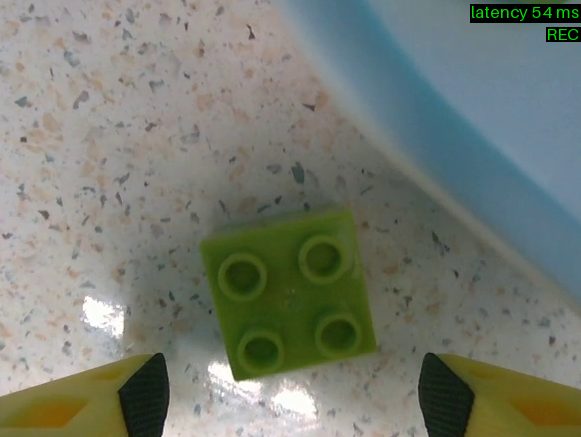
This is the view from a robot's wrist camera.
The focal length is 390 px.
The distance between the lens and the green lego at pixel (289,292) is 7.9 centimetres.
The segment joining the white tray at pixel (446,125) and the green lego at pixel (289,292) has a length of 5.4 centimetres.
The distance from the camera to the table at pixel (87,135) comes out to 9.3 centimetres.
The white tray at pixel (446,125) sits 9.2 centimetres from the camera.
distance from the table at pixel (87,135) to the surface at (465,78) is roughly 9.0 centimetres
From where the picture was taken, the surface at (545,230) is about 9.7 centimetres away.
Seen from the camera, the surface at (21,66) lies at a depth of 9.1 centimetres.
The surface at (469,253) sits 10.0 centimetres from the camera.
